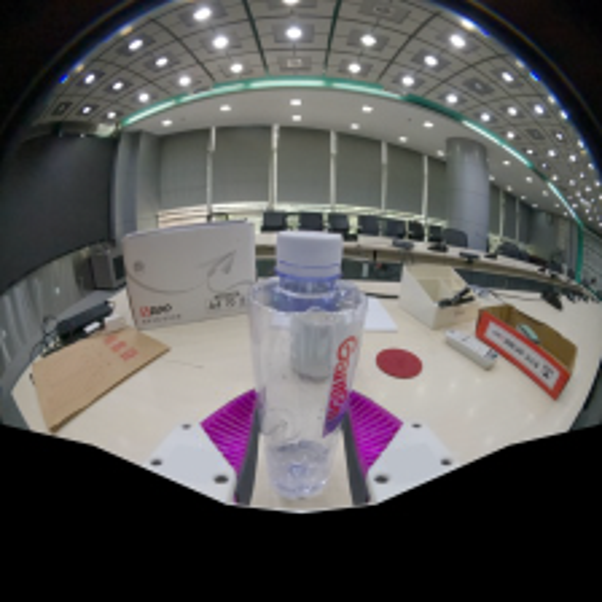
Report the depth value at the surface at (315, 122). Report lengths in meters. Digits only. 3.82
Which of the surface at (444, 184) or the white table at (431, 409) is the shorter distance from the camera? white table at (431, 409)
In this picture, how far from the camera is the surface at (141, 369) in meters? Digits only. 0.33
What depth does the camera see the surface at (253, 114) at in meters? Digits only. 3.31
Depth estimate for the surface at (296, 210), please. Report lengths in meters. Digits only. 4.91
Along the viewing direction, how far away is the surface at (463, 216) in meters? Digits only. 3.48
The surface at (141, 369) is how far from the white table at (431, 409) in meters? Digits only. 0.48
